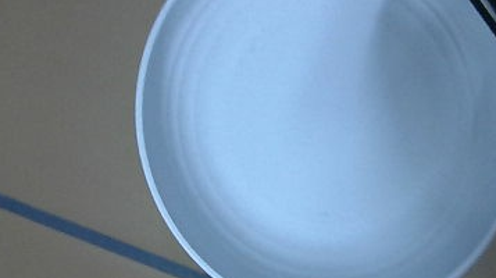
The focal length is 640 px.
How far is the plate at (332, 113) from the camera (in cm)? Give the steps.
Actual span ≈ 19.3 cm
Edges: (173, 230), (476, 14)
Apparent span = √((476 − 173)² + (230 − 14)²) = 372 px
Distance from the camera = focal length × actual span / apparent span = 640 × 19.3 / 372 = 33.2 cm
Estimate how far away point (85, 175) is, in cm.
41.4
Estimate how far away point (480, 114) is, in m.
0.35
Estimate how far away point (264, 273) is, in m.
0.35
